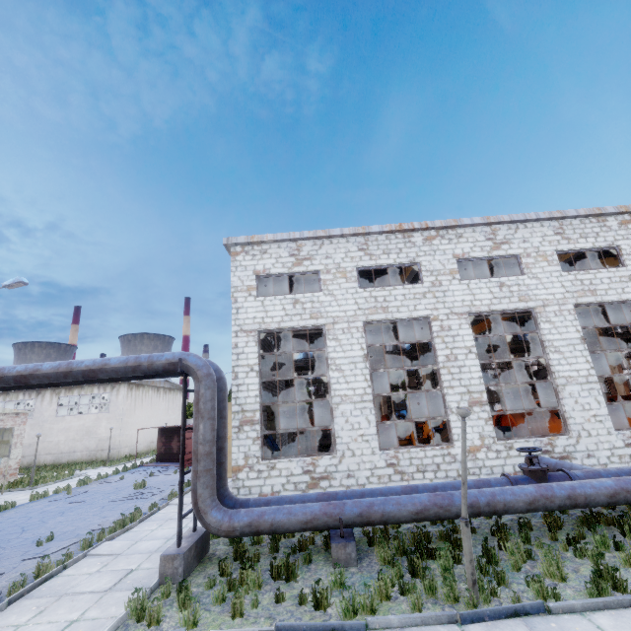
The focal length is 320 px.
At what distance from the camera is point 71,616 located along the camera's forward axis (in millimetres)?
6211

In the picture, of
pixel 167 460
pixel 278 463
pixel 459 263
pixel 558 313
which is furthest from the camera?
pixel 167 460

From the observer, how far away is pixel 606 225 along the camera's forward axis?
1450cm

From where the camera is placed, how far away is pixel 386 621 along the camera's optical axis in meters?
5.17

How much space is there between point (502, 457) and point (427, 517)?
6192mm

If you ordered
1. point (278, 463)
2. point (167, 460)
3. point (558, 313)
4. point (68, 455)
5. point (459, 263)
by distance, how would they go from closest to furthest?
1. point (278, 463)
2. point (558, 313)
3. point (459, 263)
4. point (167, 460)
5. point (68, 455)

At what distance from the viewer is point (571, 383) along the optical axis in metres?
12.5

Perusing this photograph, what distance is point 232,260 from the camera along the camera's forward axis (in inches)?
566

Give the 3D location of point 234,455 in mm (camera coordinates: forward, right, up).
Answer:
(12031, -3102, -5358)

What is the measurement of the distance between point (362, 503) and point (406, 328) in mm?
25885

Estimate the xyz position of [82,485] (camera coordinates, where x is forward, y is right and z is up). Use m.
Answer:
(20.16, -14.90, -10.87)

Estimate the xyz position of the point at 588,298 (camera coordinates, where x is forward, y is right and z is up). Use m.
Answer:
(13.53, 11.69, 0.74)

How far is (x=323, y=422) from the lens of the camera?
25.9m

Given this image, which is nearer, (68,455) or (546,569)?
(546,569)

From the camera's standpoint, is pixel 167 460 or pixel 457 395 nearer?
pixel 457 395

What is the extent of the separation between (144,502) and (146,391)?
26.3 metres

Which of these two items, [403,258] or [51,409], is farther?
[51,409]

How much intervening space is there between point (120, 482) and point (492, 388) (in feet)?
162

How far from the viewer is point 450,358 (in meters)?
12.9

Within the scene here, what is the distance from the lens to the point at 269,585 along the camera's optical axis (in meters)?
6.75

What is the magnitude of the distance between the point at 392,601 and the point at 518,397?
98.6 ft

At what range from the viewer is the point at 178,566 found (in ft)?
23.6

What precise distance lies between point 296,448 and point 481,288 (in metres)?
20.9
